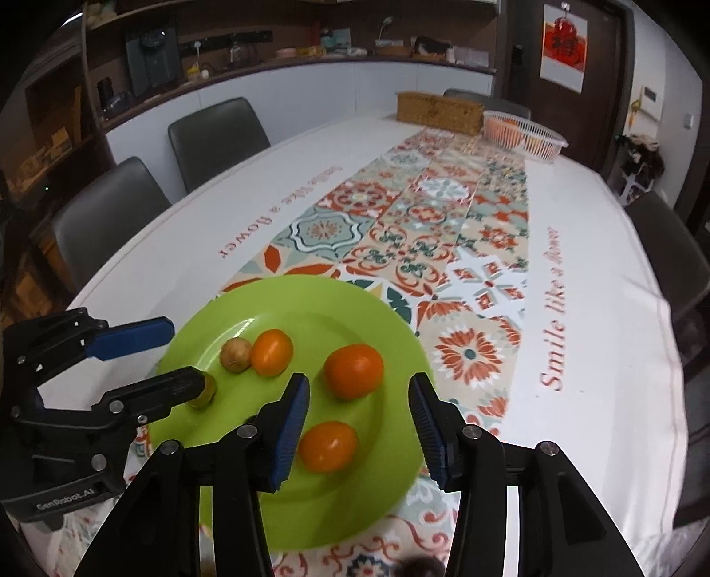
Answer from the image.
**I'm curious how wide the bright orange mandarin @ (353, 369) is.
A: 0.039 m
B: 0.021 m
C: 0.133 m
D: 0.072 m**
A

